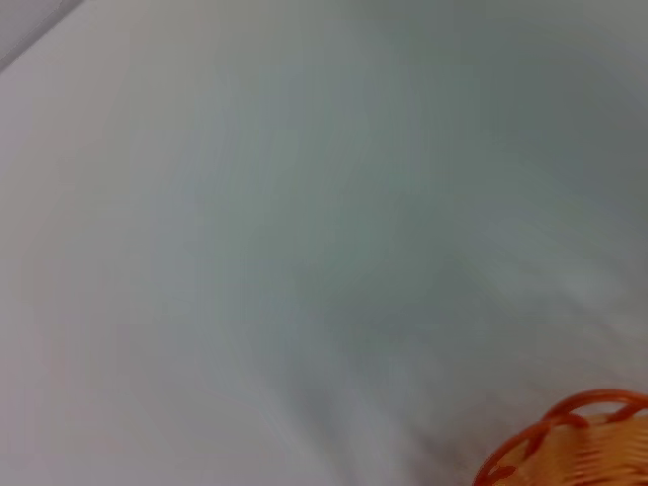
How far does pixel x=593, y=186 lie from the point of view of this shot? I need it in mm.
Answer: 247 millimetres.
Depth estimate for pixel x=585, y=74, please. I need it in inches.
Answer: 10.3 inches.
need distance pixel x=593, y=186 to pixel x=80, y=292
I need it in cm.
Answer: 20.8 centimetres.
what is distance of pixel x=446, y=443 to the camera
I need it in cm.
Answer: 22.4 centimetres.
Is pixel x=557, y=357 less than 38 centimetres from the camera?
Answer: Yep.
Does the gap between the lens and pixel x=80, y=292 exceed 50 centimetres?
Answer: Nope.
